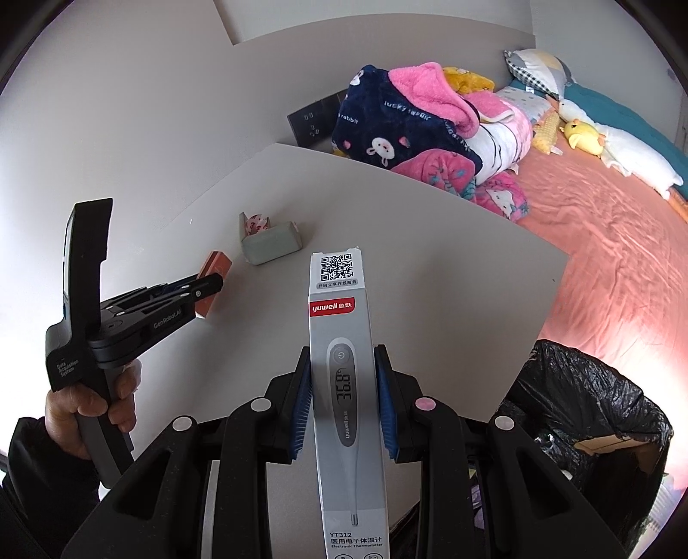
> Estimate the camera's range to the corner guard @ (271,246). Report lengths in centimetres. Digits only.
24.0
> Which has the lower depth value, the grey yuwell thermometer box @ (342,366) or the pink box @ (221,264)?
grey yuwell thermometer box
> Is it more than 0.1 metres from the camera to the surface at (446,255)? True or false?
True.
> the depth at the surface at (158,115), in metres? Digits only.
0.262
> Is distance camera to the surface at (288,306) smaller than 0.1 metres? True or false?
False.
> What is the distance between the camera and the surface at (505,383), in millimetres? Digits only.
147
